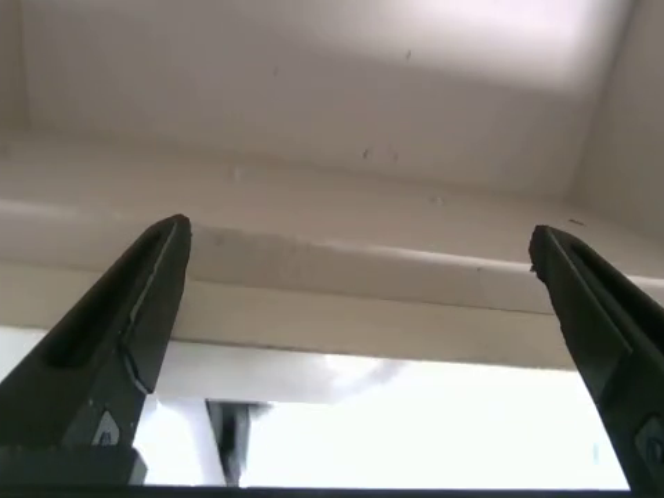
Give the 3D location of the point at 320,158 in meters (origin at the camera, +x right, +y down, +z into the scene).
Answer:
(-0.007, -0.052, 0.260)

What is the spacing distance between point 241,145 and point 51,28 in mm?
106

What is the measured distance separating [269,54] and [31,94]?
12.4 centimetres

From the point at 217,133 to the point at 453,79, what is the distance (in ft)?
0.44

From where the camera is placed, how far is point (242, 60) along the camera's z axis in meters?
0.23

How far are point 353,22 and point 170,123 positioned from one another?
0.11m

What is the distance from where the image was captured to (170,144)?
0.25m

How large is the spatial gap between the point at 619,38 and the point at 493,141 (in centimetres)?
8.6

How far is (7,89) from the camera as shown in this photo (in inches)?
8.48

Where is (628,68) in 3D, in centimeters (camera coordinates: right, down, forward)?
(16.3, -9.9, 24.8)

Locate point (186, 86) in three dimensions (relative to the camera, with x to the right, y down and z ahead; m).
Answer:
(-0.076, -0.085, 0.238)

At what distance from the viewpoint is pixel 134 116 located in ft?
0.79

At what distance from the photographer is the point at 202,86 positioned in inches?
9.40

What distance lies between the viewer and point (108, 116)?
9.45 inches

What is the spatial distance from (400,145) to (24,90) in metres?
0.20

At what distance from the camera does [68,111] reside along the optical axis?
238 millimetres

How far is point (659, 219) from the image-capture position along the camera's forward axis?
21.9 centimetres

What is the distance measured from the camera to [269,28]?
23.1 centimetres
